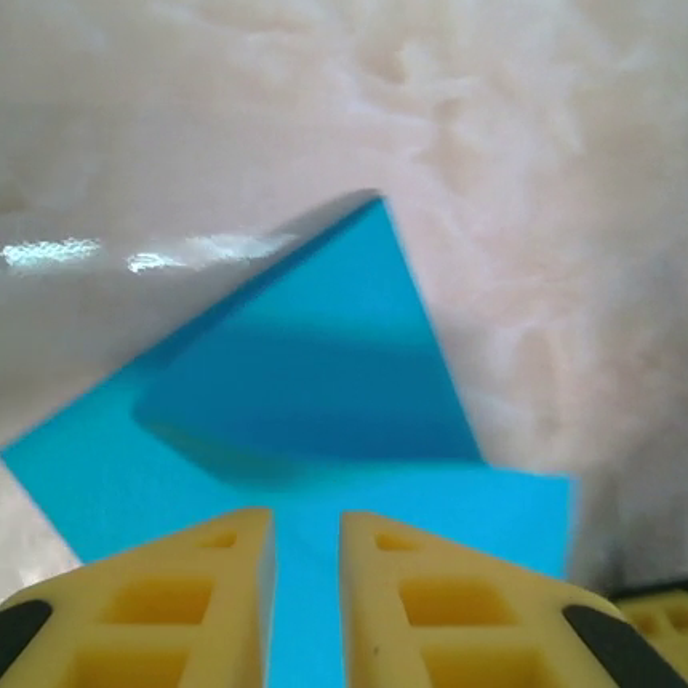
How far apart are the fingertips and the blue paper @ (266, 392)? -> ~4.4 cm
